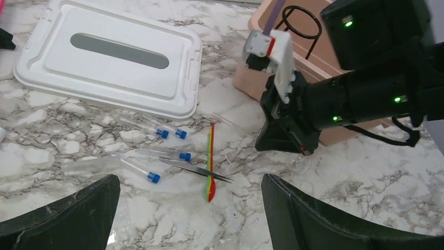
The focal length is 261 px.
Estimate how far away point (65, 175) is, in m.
0.361
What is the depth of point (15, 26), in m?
0.438
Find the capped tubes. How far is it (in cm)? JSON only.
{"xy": [152, 175], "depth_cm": 39.0}
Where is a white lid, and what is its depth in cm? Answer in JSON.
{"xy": [106, 57], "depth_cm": 44.8}
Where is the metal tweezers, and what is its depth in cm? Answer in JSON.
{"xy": [197, 171], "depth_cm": 41.9}
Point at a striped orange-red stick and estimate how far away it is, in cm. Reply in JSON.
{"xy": [209, 162], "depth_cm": 43.2}
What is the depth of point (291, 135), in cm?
32.0
